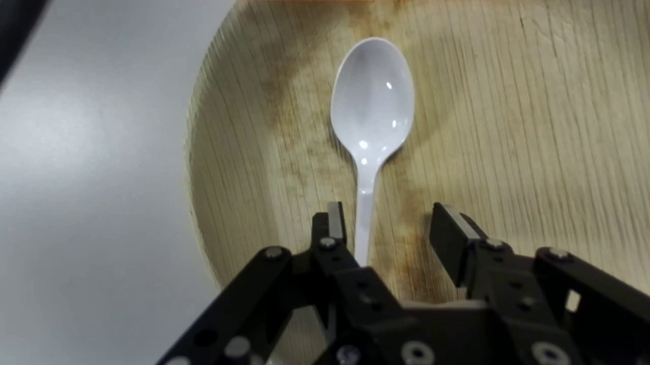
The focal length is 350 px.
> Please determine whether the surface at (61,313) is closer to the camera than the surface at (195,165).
No
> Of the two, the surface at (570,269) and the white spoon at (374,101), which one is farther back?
Comparing the surface at (570,269) with the white spoon at (374,101), the object at greater depth is the white spoon at (374,101).
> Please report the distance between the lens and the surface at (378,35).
The camera sees the surface at (378,35) at a depth of 15.8 cm.
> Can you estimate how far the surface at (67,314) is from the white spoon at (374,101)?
A string stretched from the white spoon at (374,101) to the surface at (67,314) would measure 28.9 cm.
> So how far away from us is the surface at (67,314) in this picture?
The camera's distance to the surface at (67,314) comes out to 27.6 cm.
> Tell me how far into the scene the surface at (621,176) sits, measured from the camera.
As far as I can tell, the surface at (621,176) is 15.1 cm from the camera.
